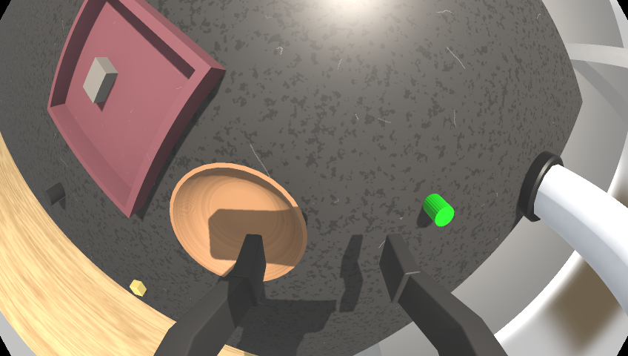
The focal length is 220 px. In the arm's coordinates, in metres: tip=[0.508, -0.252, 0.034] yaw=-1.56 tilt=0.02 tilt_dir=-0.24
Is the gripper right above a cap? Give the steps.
Cap: at (438, 210)
Where the gripper would land: (320, 210)
Gap right in the image ≈ 0.092 m
Gap up in the image ≈ 0.011 m
Image right, in the arm's axes = (cos(yaw), sin(yaw)) = (cos(-1.56), sin(-1.56)) = (0.011, -1.000)
Image up, in the arm's axes = (-sin(yaw), cos(yaw)) = (1.000, 0.011)
Move = gap right * image right + gap up * image up = 0.092 * (0.011, -1.000) + 0.011 * (1.000, 0.011) = (0.012, -0.092) m
Target = tip + move = (0.508, -0.252) + (0.012, -0.092) = (0.520, -0.344) m
Length of the move = sqrt(0.012^2 + (-0.092)^2) = 0.093 m
Lined up (within 0.02 m)? 0.093 >= 0.02, so no
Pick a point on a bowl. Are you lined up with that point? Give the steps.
Bowl: at (234, 213)
Where the gripper would land: (320, 210)
Gap right in the image ≈ -0.070 m
Gap up in the image ≈ -0.002 m
Image right, in the arm's axes = (cos(yaw), sin(yaw)) = (cos(-1.56), sin(-1.56)) = (0.011, -1.000)
Image up, in the arm's axes = (-sin(yaw), cos(yaw)) = (1.000, 0.011)
Move = gap right * image right + gap up * image up = -0.070 * (0.011, -1.000) + (-0.002) * (1.000, 0.011) = (-0.003, 0.070) m
Target = tip + move = (0.508, -0.252) + (-0.003, 0.070) = (0.505, -0.182) m
Length of the move = sqrt((-0.003)^2 + 0.070^2) = 0.070 m
Lined up (within 0.02 m)? 0.070 >= 0.02, so no
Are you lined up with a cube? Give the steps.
Cube: at (138, 288)
Where the gripper would land: (320, 210)
Gap right in the image ≈ -0.245 m
Gap up in the image ≈ -0.132 m
Image right, in the arm's axes = (cos(yaw), sin(yaw)) = (cos(-1.56), sin(-1.56)) = (0.011, -1.000)
Image up, in the arm's axes = (-sin(yaw), cos(yaw)) = (1.000, 0.011)
Move = gap right * image right + gap up * image up = -0.245 * (0.011, -1.000) + (-0.132) * (1.000, 0.011) = (-0.135, 0.244) m
Target = tip + move = (0.508, -0.252) + (-0.135, 0.244) = (0.373, -0.008) m
Length of the move = sqrt((-0.135)^2 + 0.244^2) = 0.279 m
Lined up (within 0.02 m)? 0.279 >= 0.02, so no
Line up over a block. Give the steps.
Block: at (100, 79)
Where the gripper would land: (320, 210)
Gap right in the image ≈ -0.183 m
Gap up in the image ≈ 0.121 m
Image right, in the arm's axes = (cos(yaw), sin(yaw)) = (cos(-1.56), sin(-1.56)) = (0.011, -1.000)
Image up, in the arm's axes = (-sin(yaw), cos(yaw)) = (1.000, 0.011)
Move = gap right * image right + gap up * image up = -0.183 * (0.011, -1.000) + 0.121 * (1.000, 0.011) = (0.119, 0.184) m
Target = tip + move = (0.508, -0.252) + (0.119, 0.184) = (0.627, -0.068) m
Length of the move = sqrt(0.119^2 + 0.184^2) = 0.219 m
Lined up to begin with (within 0.02 m)? 0.219 >= 0.02, so no
